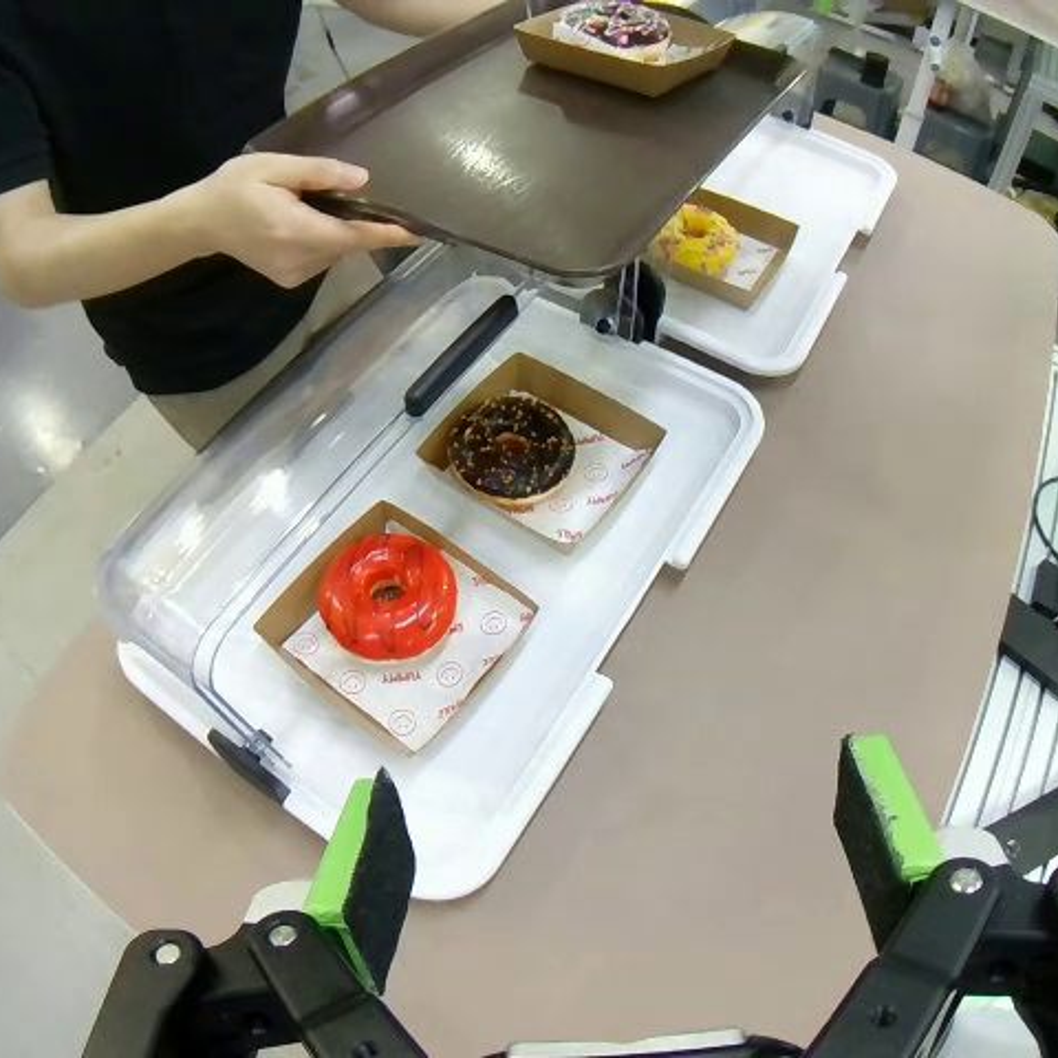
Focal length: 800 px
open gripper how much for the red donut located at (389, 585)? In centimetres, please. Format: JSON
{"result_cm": 8.8}
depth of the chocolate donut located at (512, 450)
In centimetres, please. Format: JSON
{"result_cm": 58.4}
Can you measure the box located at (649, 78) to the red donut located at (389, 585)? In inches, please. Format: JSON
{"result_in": 16.3}
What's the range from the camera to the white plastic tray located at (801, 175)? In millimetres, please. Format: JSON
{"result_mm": 840}
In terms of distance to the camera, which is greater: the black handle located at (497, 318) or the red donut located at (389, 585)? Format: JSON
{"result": "red donut"}
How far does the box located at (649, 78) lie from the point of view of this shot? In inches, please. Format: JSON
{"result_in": 20.6}
